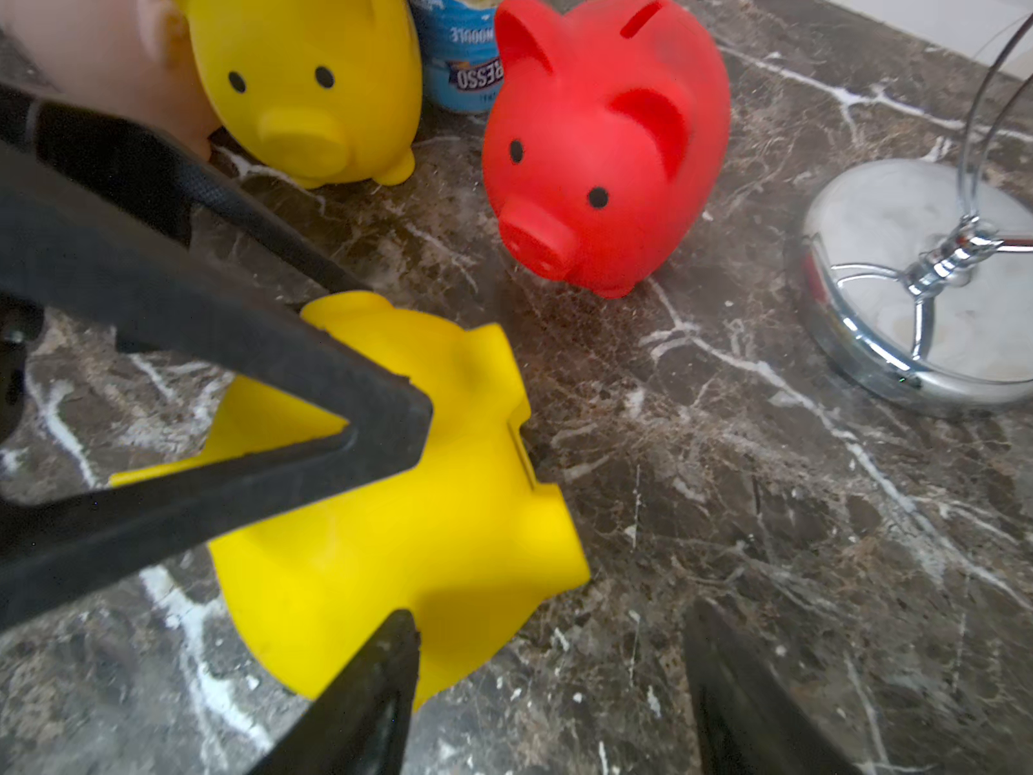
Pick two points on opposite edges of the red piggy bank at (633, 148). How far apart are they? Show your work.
Real size ≈ 9.8 cm
Edge pixels: (485, 135), (723, 156)
Apparent size = √((723 - 485)² + (156 - 135)²) = 239 px
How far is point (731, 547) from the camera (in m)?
0.194
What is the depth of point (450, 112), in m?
0.284
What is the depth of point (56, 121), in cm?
9.2
